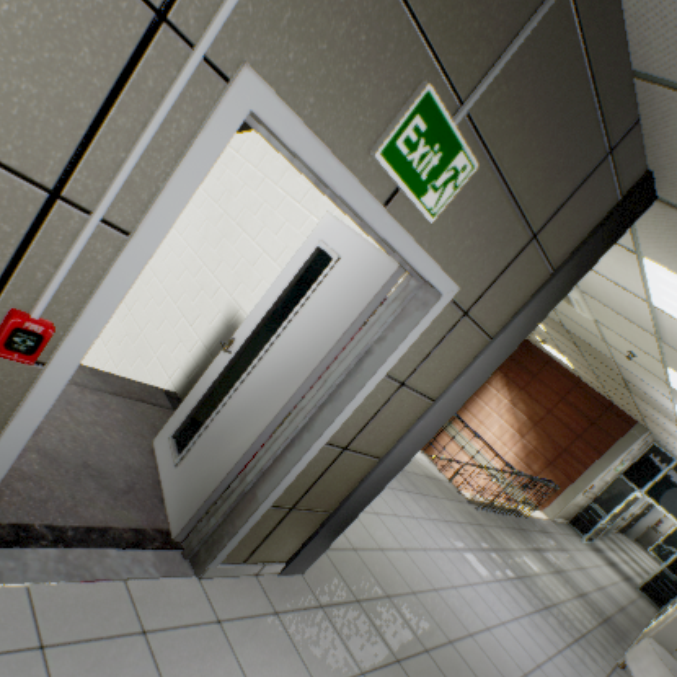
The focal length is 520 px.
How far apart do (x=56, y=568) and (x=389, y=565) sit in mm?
3262

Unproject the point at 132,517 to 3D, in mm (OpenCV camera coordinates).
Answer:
(-1223, 1072, 2927)

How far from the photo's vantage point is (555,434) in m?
14.4

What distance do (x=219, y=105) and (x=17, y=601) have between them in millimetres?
2090

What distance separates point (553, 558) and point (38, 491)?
1005cm

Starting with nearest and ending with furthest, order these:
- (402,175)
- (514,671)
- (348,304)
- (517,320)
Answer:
(402,175), (348,304), (517,320), (514,671)

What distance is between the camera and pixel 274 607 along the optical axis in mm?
3126

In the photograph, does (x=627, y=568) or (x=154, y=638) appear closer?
(x=154, y=638)

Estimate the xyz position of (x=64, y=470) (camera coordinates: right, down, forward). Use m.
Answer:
(-1.60, 0.77, 2.87)

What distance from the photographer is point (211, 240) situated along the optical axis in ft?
16.9

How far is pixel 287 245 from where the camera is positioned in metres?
4.52

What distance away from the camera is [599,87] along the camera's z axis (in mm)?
2387

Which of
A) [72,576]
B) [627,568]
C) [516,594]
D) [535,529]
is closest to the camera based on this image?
[72,576]

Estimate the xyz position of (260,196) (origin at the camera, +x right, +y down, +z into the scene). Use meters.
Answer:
(-0.74, -1.28, 4.94)

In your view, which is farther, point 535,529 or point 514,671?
point 535,529

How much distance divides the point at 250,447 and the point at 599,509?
15.1 metres

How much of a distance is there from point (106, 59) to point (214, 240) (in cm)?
392

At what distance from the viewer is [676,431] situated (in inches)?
405

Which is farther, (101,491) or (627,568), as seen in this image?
(627,568)

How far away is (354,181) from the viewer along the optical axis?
1.89 meters

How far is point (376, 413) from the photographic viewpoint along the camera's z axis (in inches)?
116

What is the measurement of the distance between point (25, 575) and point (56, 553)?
0.68 ft

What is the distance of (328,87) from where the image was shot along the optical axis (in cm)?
165
